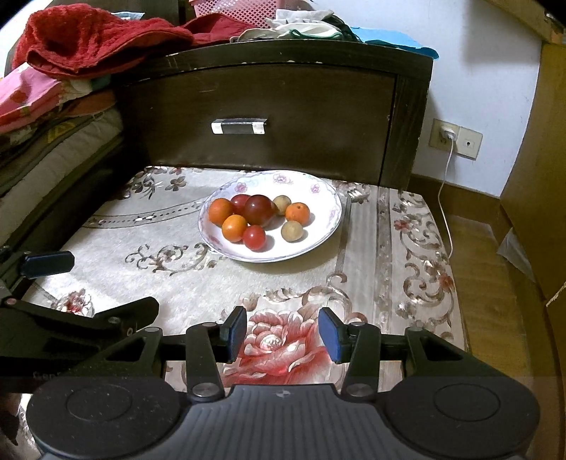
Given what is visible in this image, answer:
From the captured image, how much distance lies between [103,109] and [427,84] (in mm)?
557

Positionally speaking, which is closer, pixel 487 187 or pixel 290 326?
pixel 290 326

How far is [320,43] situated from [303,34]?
5.7 cm

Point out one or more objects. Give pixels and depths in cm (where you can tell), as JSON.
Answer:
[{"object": "cable", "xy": [447, 134]}, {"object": "drawer handle", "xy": [239, 126], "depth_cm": 36.7}, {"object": "white floral plate", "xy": [318, 230]}]

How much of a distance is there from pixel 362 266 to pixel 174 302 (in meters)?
0.217

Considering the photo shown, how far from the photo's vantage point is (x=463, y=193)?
0.704 meters

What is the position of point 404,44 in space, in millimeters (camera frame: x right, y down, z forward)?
(224, -384, 338)

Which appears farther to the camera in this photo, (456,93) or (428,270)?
(456,93)

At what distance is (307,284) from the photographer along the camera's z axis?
11.01 inches

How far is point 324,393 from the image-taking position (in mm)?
54

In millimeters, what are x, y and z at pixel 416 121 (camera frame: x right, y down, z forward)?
(184, -178, 299)

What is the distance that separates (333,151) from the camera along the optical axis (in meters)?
0.375

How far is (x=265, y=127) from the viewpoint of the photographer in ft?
1.232

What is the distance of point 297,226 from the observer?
0.305 m

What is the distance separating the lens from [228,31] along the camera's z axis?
40.1cm

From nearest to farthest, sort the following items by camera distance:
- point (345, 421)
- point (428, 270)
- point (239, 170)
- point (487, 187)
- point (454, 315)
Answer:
1. point (345, 421)
2. point (454, 315)
3. point (428, 270)
4. point (239, 170)
5. point (487, 187)

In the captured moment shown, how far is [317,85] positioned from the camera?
0.307 m

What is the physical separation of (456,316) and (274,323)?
19.6 cm
